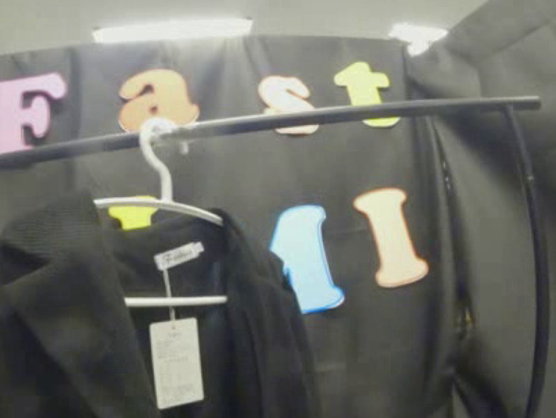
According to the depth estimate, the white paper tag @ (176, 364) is fifteen inches from the camera.
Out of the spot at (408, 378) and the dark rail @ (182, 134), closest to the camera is the dark rail @ (182, 134).
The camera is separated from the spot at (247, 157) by forty-eight inches.
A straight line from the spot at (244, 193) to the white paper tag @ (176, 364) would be thirty-two inches long.
